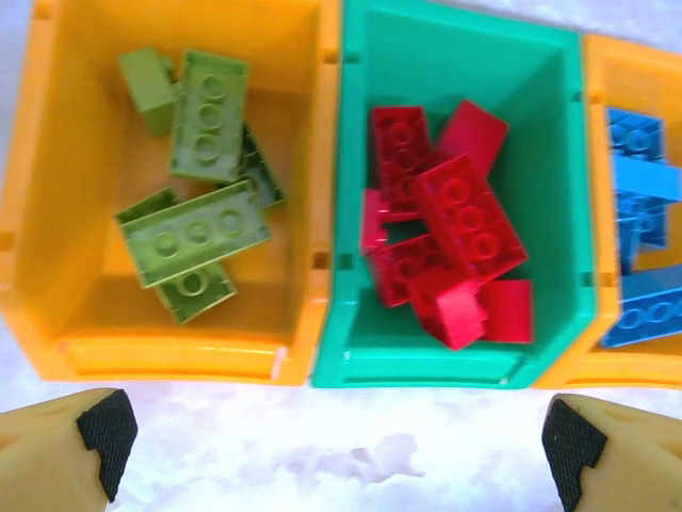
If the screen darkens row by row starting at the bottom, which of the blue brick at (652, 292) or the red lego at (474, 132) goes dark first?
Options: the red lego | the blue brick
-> the blue brick
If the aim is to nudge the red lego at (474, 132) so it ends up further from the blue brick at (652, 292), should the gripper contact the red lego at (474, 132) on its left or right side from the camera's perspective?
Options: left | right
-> right
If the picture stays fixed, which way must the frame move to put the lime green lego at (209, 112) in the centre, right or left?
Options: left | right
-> left
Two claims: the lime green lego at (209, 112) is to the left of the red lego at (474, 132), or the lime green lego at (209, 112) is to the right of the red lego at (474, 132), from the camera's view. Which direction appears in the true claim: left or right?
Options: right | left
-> left
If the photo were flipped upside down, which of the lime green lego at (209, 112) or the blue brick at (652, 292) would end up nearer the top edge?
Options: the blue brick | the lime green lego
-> the blue brick
